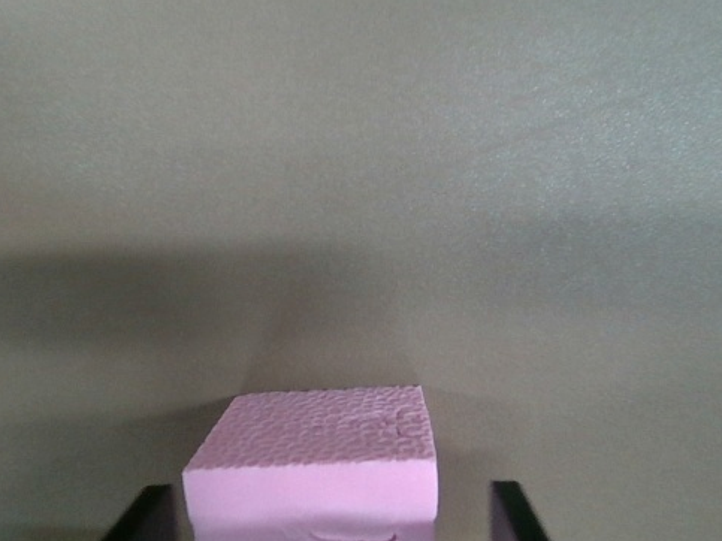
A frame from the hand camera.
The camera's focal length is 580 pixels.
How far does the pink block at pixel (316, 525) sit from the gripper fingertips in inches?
about 1.5 inches

